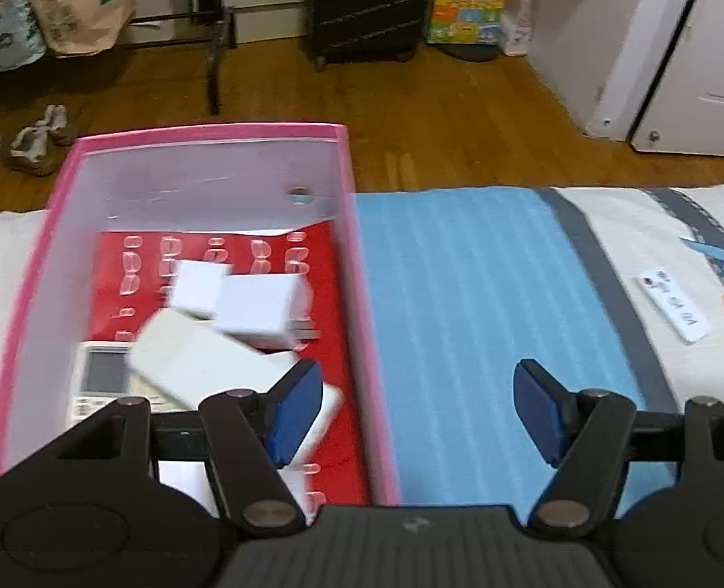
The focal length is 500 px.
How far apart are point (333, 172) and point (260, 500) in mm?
323

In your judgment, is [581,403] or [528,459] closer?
[581,403]

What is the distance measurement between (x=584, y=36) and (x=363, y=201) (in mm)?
1168

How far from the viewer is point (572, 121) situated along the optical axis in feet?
4.404

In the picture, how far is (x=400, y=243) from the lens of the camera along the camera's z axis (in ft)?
1.407

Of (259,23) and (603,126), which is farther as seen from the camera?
(259,23)

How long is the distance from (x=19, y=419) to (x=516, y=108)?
1430 mm

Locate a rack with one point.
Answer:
(215,29)

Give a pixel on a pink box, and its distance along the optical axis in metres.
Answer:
(39,268), 0.267 metres

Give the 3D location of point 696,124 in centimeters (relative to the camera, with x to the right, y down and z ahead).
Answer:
(100.7, -50.1, 120.4)

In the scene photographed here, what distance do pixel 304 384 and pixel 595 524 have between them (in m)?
0.084

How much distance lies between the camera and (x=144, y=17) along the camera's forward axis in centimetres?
132.7

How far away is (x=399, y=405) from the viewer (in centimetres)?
33.9

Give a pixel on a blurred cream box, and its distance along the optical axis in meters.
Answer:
(193, 368), 0.304 meters

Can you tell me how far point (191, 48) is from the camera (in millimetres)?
1419

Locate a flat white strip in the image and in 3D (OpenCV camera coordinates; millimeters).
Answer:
(675,308), at (277, 18, 384)

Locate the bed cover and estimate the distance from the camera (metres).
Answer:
(474, 275), 0.410 metres

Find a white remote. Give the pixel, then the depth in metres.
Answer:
(99,382), 0.305 metres

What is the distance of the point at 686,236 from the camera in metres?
0.446

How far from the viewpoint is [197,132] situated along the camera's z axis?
334 mm

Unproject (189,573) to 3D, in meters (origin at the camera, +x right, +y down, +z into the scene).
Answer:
(-0.021, 0.033, 0.050)

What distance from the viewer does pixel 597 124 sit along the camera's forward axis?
4.155 ft

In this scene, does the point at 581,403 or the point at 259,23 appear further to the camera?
the point at 259,23
